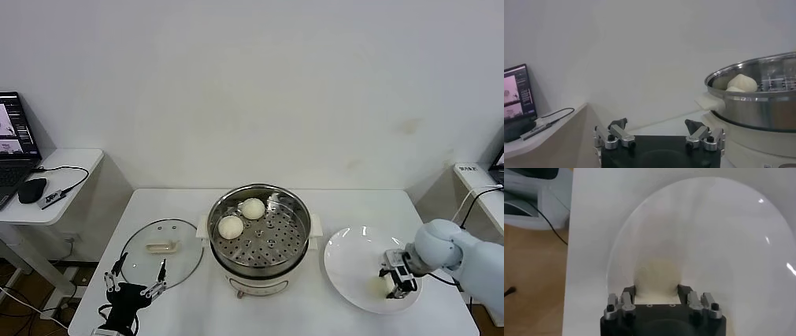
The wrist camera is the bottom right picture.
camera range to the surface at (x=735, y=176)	0.26 meters
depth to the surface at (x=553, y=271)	0.96 meters
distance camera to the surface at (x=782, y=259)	0.26 meters
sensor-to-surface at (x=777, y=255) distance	0.26 meters
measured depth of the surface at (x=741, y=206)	0.25 meters
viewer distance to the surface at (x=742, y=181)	0.26 meters
